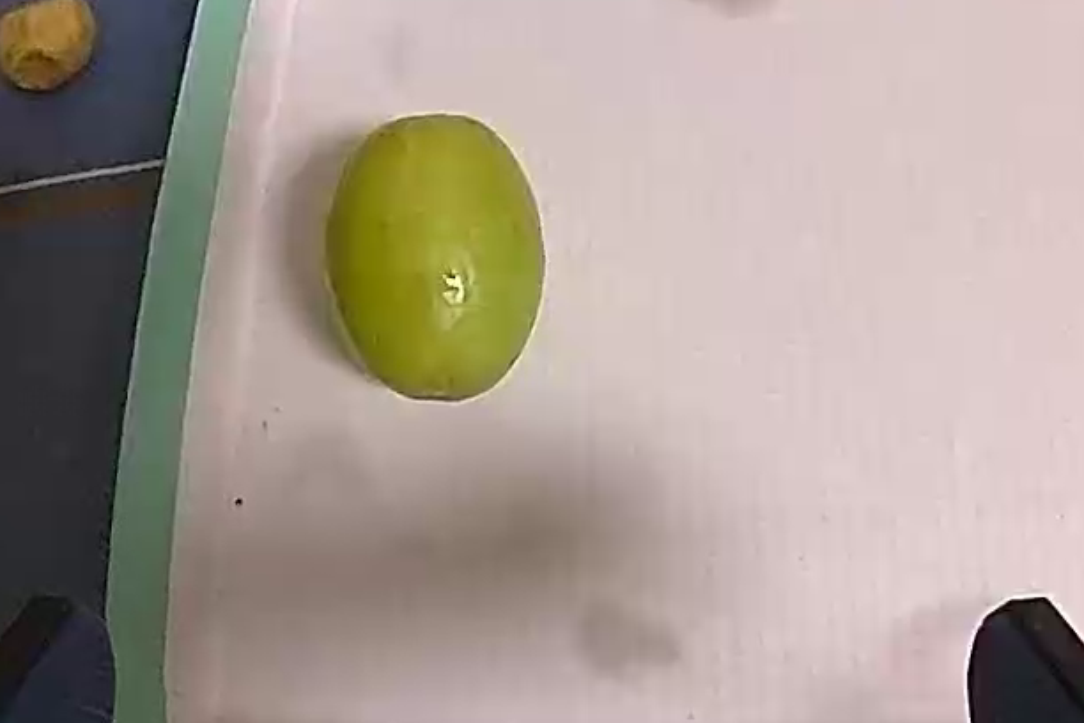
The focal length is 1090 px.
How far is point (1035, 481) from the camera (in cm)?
18.6
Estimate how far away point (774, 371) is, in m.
0.201
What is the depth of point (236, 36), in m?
0.227
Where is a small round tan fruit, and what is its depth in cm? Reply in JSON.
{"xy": [52, 34], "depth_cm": 24.0}
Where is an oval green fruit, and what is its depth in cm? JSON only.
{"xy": [434, 259], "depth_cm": 17.9}
